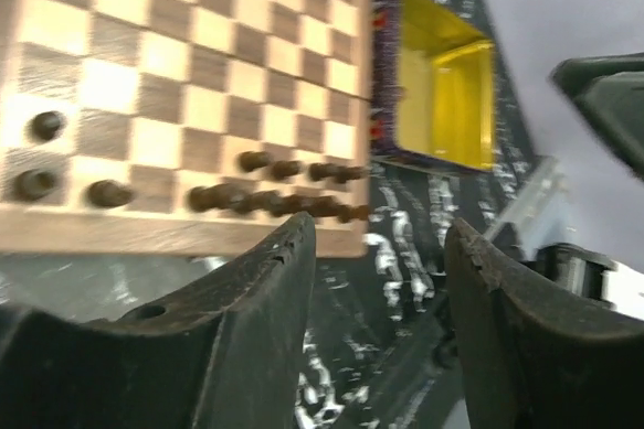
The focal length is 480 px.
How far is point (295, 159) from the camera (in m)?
0.382
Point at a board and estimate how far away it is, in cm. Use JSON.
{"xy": [168, 25], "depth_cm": 31.8}
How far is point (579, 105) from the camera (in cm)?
22.0
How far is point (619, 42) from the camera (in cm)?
63.9
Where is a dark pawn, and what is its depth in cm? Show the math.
Pixel: (109, 194)
Edge pixels: (87, 194), (133, 194)
Size in the image = 133 − 87 = 46 px
Physical size ≈ 2.7 cm
Distance = focal length × physical size ÷ size in the image = 480 × 2.7 ÷ 46 = 28.2 cm
